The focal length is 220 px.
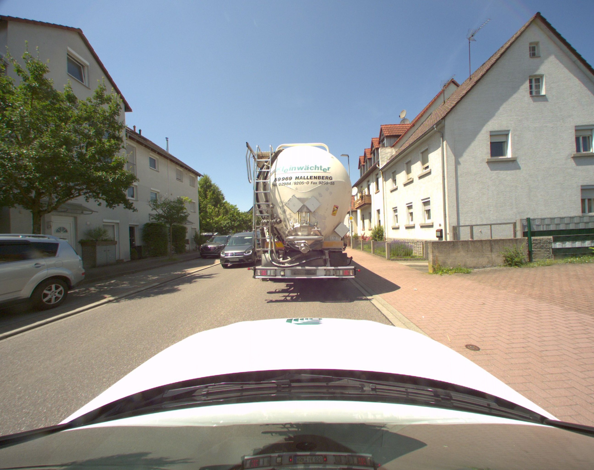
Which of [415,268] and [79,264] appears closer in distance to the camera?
[79,264]

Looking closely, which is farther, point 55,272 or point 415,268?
point 415,268

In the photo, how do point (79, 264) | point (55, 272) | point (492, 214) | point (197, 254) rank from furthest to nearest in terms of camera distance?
point (197, 254) → point (492, 214) → point (79, 264) → point (55, 272)

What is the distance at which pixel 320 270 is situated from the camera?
5195mm

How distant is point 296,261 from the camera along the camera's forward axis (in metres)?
5.69

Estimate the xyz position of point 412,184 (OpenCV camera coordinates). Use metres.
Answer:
(7.31, -3.17, 14.59)

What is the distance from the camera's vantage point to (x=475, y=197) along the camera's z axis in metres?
10.9

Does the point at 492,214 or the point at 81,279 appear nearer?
the point at 81,279

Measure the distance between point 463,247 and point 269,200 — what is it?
6601 mm

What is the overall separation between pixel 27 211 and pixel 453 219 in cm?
1873

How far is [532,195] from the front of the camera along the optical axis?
1081 cm

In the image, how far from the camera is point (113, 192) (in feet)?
26.9

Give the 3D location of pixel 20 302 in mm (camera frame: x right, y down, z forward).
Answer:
(-5799, 1401, 4601)

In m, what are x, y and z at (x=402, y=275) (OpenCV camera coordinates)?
(3.33, 1.38, 7.35)

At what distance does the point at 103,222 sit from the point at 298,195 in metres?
13.2

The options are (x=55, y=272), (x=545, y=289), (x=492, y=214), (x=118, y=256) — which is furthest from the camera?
(x=118, y=256)

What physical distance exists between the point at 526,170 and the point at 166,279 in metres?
16.9

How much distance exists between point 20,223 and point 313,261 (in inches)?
468

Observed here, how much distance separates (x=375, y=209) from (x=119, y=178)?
19796mm

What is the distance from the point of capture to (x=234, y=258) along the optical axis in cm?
1137

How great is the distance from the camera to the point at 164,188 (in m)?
18.9

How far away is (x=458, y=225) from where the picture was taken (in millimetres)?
10461

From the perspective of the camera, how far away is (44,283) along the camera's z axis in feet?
16.5
